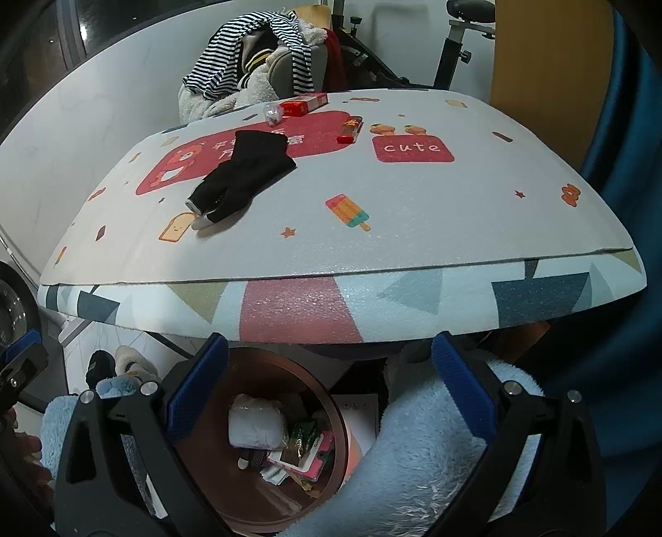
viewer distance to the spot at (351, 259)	7.4in
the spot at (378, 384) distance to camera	20.9in
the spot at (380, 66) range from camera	33.8in
